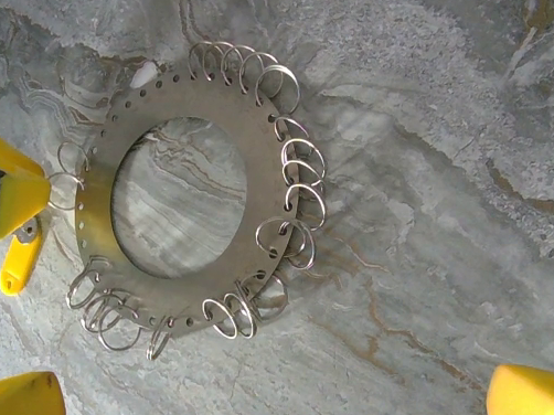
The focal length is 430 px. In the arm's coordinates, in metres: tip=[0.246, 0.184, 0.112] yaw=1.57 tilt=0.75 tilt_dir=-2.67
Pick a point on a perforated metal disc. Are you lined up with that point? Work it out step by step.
Perforated metal disc: at (171, 96)
Where the gripper would land if lowered straight down: (366, 354)
Gap right in the picture ≈ -0.097 m
Gap up in the picture ≈ 0.137 m
Picture right, in the arm's axes = (cos(yaw), sin(yaw)) = (cos(1.57), sin(1.57)) = (0.001, 1.000)
Picture up, in the arm's axes = (-sin(yaw), cos(yaw)) = (-1.000, 0.001)
Move = gap right × picture right + gap up × picture up = -0.097 × (0.001, 1.000) + 0.137 × (-1.000, 0.001) = (-0.137, -0.097) m
Target = tip + move = (0.246, 0.184) + (-0.137, -0.097) = (0.109, 0.087) m
Distance to move = √((-0.137)² + (-0.097)²) = 0.168 m
Lined up (within 0.02 m)? 0.168 ≥ 0.02, so no
